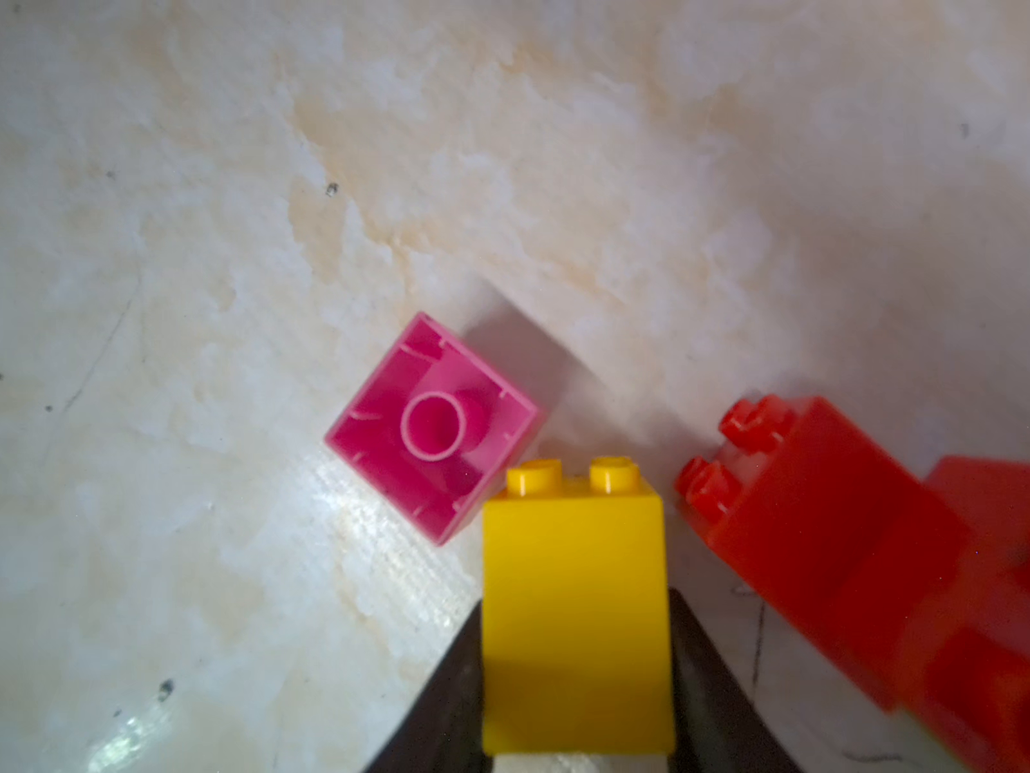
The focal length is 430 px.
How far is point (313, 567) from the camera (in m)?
0.109
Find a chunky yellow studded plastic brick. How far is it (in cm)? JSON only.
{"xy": [575, 554], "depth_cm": 7.5}
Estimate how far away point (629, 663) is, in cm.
7.3
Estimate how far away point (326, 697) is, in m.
0.105
